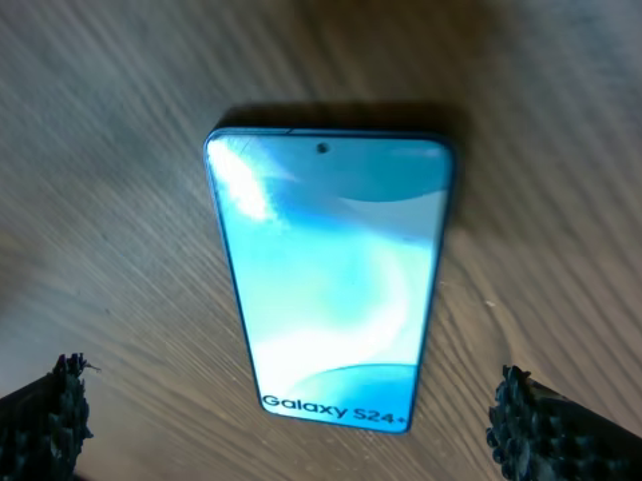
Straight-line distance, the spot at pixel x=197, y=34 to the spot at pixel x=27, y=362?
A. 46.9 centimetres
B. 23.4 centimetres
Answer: B.
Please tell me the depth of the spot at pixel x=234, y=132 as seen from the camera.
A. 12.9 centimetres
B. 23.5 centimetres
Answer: A.
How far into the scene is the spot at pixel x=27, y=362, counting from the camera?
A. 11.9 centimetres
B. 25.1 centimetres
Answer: B.
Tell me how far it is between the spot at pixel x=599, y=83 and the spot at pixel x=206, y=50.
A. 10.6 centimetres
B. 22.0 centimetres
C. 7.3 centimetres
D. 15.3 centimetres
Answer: A.
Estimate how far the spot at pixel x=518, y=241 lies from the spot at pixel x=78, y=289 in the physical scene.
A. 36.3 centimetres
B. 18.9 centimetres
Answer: B.
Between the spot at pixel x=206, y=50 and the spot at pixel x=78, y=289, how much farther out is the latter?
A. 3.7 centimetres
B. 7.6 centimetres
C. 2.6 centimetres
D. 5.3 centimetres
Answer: B.
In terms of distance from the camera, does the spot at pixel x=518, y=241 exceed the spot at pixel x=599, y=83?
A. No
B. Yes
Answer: B.
